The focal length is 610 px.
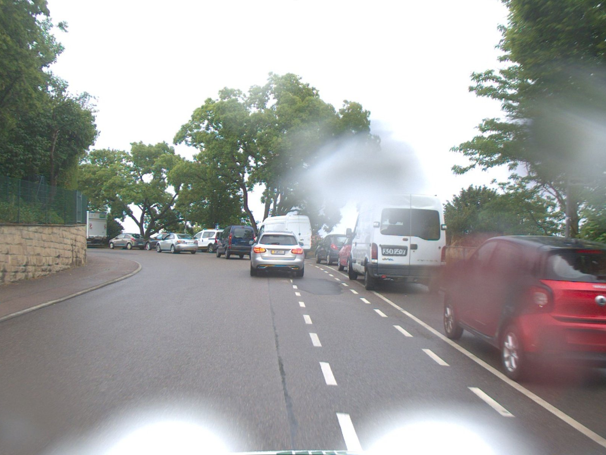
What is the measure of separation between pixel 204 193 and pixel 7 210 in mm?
36995

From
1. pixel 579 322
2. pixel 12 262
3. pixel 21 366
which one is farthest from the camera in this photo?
pixel 12 262

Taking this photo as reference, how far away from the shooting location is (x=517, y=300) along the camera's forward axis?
696cm

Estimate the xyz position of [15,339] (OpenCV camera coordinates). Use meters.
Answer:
(-4.25, 1.57, 8.98)

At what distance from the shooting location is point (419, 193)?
623 inches

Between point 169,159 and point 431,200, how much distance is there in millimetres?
46111

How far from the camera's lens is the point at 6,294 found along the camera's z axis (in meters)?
14.2

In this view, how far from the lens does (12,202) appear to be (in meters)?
21.0

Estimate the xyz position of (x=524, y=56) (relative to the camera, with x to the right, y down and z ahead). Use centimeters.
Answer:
(299, -220, 830)

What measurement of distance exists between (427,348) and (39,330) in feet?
19.7

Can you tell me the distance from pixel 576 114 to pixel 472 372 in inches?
148

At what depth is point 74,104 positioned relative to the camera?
22.0 meters

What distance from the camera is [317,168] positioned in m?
51.9

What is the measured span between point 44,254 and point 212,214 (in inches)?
1440

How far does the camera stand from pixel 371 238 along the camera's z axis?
51.5 feet

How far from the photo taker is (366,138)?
4732 cm

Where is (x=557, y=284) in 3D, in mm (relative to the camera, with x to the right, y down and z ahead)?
(2734, 579, 6628)

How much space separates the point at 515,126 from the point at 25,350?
51.9ft

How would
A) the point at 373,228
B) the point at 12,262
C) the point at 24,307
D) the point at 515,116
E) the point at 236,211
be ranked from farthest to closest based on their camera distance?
the point at 236,211, the point at 515,116, the point at 12,262, the point at 373,228, the point at 24,307

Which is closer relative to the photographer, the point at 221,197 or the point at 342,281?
the point at 342,281

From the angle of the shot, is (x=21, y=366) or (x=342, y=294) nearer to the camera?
(x=21, y=366)

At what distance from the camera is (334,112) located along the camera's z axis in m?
47.5

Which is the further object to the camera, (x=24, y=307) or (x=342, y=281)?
(x=342, y=281)
